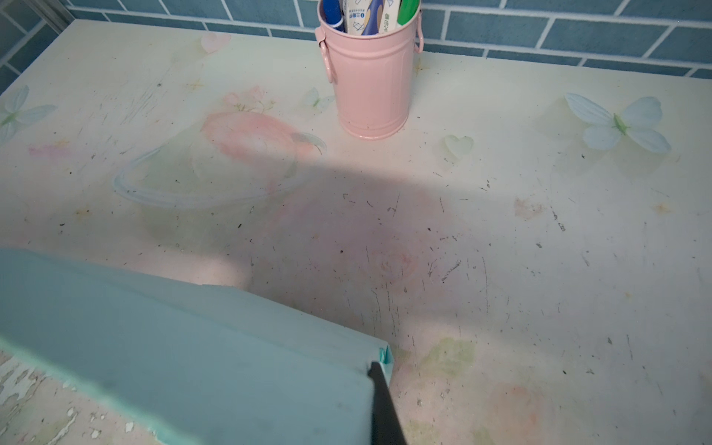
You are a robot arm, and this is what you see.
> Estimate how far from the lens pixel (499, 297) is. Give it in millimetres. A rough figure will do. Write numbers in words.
two hundred forty-one millimetres
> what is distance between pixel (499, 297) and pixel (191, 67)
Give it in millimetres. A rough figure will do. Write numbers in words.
five hundred thirty-four millimetres
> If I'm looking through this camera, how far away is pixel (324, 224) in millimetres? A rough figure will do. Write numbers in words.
two hundred eighty-two millimetres
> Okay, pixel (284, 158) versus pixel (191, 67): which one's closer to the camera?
pixel (284, 158)
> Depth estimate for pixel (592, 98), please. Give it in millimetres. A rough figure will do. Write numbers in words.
three hundred twenty-two millimetres
